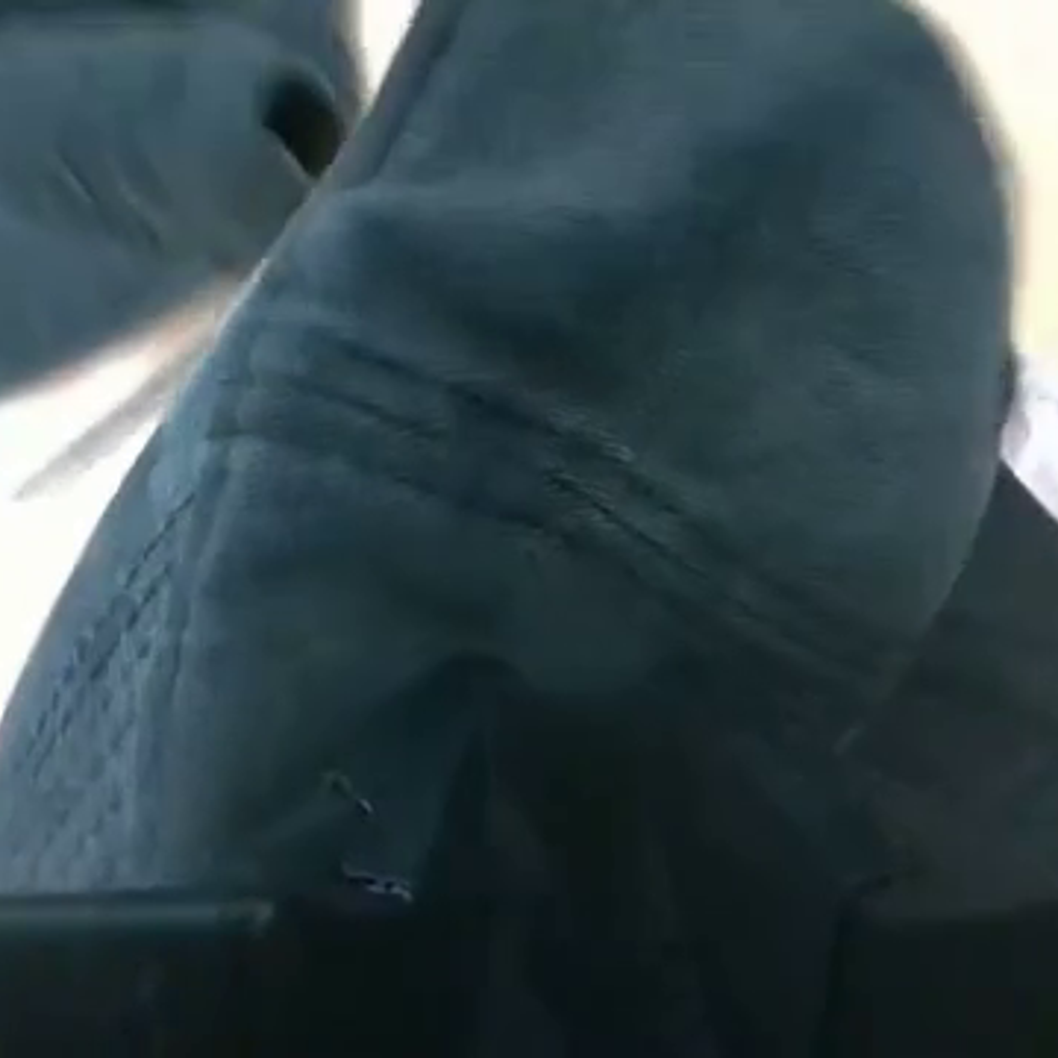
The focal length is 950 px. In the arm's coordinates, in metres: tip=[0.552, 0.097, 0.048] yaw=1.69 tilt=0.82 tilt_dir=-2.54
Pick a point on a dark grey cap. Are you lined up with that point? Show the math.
Dark grey cap: at (583, 504)
Spot straight below the gripper: (598, 705)
Offset right in the image ≈ -0.002 m
Offset up in the image ≈ 0.027 m
Image right, in the arm's axes = (cos(yaw), sin(yaw)) = (cos(1.69), sin(1.69)) = (-0.119, 0.993)
Image up, in the arm's axes = (-sin(yaw), cos(yaw)) = (-0.993, -0.119)
Move = offset right × image right + offset up × image up = -0.002 × (-0.119, 0.993) + 0.027 × (-0.993, -0.119) = (-0.027, -0.005) m
Goal = tip + move = (0.552, 0.097) + (-0.027, -0.005) = (0.525, 0.092) m
Length of the move = √((-0.027)² + (-0.005)²) = 0.027 m
Lined up (within 0.02 m)? 0.027 ≥ 0.02, so no
